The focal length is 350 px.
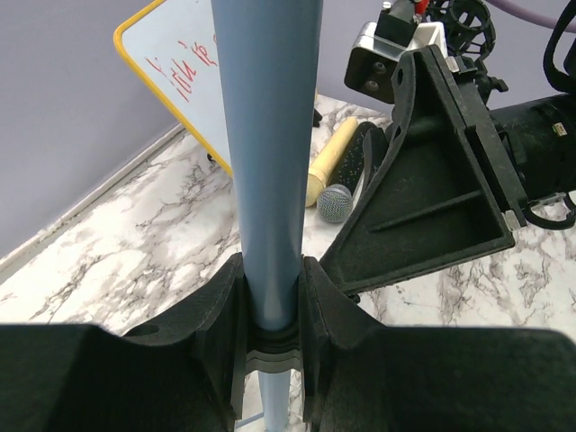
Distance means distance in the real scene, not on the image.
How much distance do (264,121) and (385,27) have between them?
17.7 centimetres

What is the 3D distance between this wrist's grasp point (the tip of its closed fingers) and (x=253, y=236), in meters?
0.054

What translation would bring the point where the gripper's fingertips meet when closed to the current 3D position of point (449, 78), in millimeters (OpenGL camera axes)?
(79, 83, -10)

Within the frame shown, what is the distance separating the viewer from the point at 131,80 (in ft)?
1.773

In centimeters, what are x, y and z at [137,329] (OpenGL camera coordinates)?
(-3.1, -2.2, -7.1)

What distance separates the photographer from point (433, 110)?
16.3 cm

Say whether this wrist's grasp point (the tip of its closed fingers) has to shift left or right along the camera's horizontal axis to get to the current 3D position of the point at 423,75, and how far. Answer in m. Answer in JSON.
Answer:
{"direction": "right", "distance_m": 0.069}

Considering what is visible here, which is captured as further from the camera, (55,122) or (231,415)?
(55,122)

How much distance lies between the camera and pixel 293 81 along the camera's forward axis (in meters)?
0.068

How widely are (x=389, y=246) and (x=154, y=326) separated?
0.108 meters

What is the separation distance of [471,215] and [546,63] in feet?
0.346

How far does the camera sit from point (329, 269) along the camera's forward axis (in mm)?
153

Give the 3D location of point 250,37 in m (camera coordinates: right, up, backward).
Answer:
(-0.007, 0.032, -0.061)

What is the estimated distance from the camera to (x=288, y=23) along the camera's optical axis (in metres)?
0.060

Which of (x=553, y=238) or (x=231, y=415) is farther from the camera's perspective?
(x=553, y=238)

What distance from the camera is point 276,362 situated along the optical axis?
0.444 feet

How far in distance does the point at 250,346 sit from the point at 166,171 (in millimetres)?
496

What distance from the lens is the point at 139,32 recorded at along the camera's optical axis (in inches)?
14.61

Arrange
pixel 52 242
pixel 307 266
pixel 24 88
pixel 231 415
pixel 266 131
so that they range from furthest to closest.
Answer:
pixel 52 242
pixel 24 88
pixel 307 266
pixel 231 415
pixel 266 131

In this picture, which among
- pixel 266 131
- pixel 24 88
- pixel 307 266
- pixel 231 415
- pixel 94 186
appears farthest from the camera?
pixel 94 186

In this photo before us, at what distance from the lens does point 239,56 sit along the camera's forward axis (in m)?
0.064

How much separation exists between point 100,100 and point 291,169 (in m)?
0.529

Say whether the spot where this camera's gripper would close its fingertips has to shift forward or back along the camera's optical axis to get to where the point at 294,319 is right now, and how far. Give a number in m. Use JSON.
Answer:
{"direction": "back", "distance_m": 0.018}

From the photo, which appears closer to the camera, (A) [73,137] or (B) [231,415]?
(B) [231,415]

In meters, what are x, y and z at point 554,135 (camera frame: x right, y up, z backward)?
(0.133, 0.043, -0.175)

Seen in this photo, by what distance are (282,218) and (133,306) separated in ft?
1.270

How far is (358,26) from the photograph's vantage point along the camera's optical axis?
650 mm
